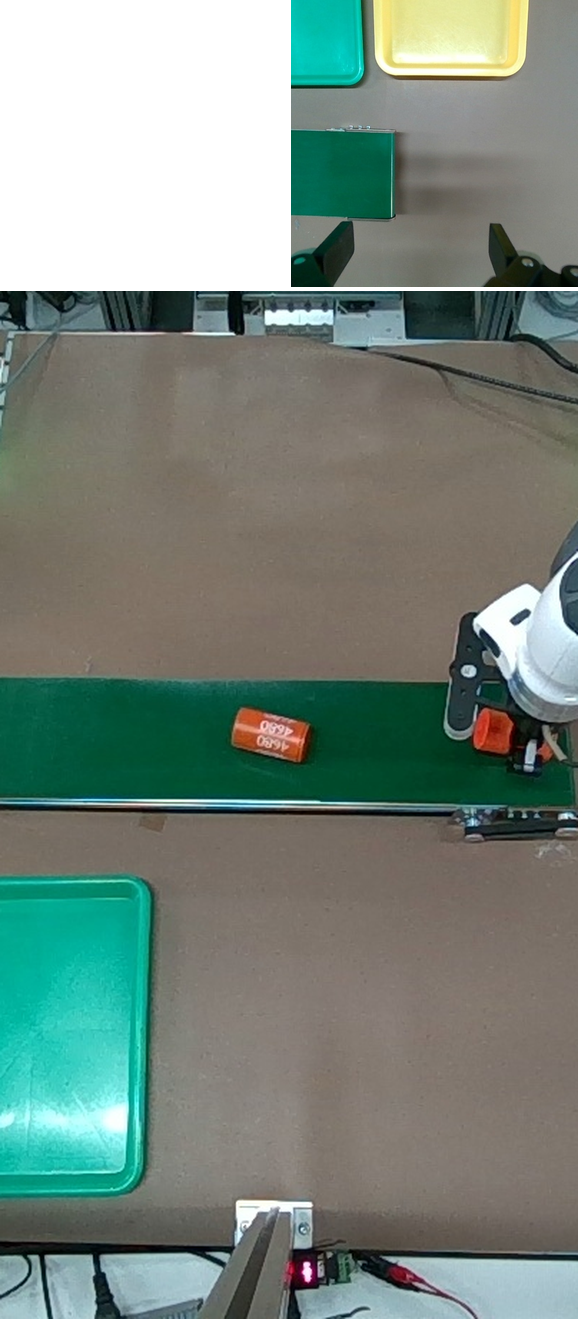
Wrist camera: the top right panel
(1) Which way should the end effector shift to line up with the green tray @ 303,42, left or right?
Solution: left
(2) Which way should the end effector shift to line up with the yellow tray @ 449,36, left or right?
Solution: right
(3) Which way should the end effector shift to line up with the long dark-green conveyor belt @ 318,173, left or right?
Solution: left
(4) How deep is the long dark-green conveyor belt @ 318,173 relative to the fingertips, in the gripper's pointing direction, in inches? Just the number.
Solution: 9.0
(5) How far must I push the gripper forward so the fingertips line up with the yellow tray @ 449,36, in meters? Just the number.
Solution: 0.288
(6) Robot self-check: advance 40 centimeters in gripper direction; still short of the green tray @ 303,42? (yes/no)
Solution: No
